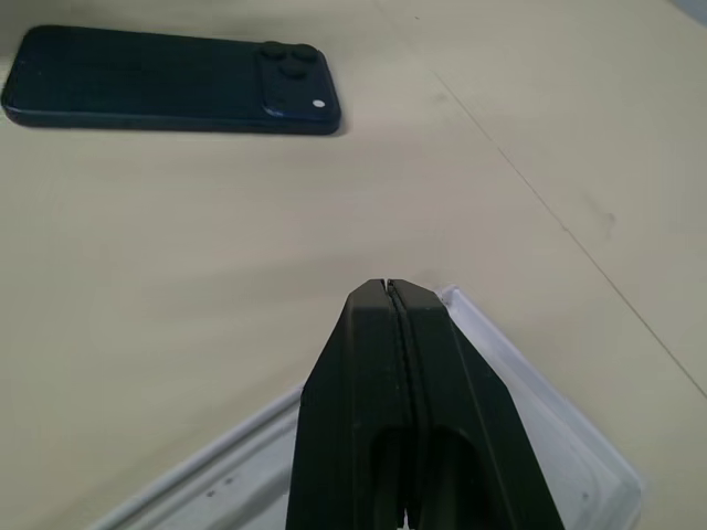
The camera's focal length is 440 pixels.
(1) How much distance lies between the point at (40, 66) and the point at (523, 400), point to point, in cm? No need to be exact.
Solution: 27cm
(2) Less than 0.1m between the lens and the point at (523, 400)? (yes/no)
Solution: no
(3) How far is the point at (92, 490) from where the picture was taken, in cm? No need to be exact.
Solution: 13cm
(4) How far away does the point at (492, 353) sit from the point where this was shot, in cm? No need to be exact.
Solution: 18cm
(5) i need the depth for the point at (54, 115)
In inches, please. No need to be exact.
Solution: 8in
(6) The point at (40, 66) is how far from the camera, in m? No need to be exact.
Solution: 0.21m
